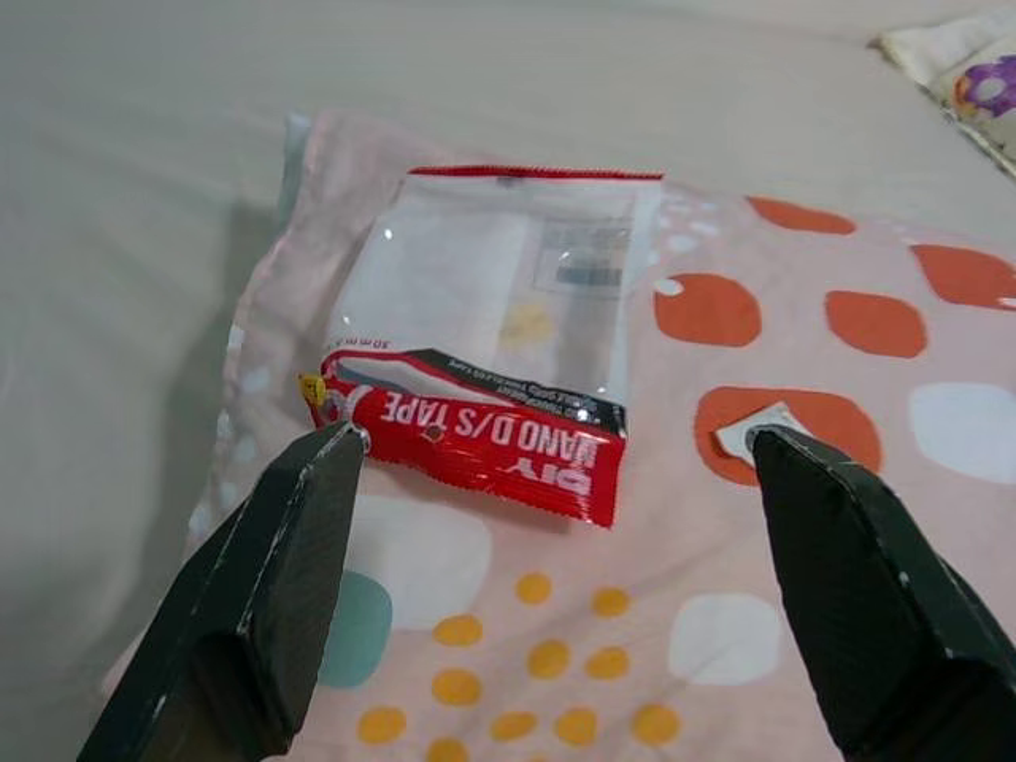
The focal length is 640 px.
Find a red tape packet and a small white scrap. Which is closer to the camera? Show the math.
Red tape packet: at (469, 437), depth ≈ 22.8 cm
Small white scrap: at (737, 437), depth ≈ 26.0 cm
Compare the depths: 22.8 < 26.0
Closer: red tape packet
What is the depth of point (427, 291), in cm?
26.7
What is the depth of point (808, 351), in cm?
28.8
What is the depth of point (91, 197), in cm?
47.6
